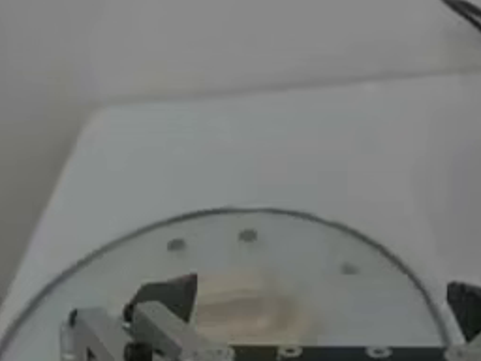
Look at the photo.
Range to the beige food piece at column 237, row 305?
355 mm
